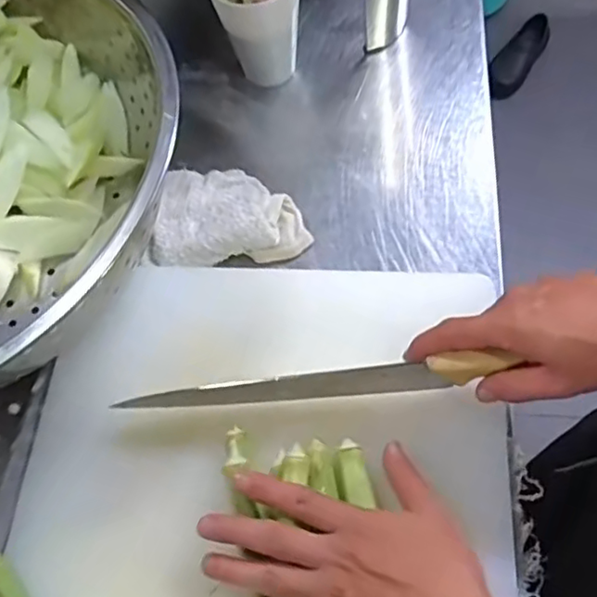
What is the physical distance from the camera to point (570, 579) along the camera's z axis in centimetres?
41.0

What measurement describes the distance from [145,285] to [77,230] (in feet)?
0.279

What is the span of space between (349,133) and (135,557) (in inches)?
16.24

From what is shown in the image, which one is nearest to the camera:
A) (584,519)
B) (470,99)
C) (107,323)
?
(584,519)

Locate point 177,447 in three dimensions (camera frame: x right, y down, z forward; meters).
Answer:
(-0.088, 0.108, 0.466)

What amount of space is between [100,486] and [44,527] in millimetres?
44

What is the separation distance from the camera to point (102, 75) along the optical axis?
60.1cm

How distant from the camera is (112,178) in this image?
0.573 metres

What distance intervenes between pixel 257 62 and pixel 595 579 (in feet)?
1.695

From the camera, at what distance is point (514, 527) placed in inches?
16.96

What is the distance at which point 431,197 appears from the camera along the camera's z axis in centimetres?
56.4

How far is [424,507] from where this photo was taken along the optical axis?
0.396m

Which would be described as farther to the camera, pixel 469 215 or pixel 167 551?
pixel 469 215

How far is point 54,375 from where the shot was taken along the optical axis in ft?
1.643

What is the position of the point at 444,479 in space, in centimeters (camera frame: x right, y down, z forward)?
(10.5, 13.0, 45.3)

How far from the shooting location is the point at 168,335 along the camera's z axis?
1.676ft

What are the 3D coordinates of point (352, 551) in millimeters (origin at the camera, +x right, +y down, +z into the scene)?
(32, 149, 376)

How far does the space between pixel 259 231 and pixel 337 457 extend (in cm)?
19.7

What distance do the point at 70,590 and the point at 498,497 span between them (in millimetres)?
295

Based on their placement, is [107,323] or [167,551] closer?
[167,551]

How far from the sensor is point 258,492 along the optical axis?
40.2cm

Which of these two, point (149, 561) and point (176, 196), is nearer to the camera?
point (149, 561)

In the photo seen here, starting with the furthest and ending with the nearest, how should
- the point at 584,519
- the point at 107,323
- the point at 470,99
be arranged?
1. the point at 470,99
2. the point at 107,323
3. the point at 584,519
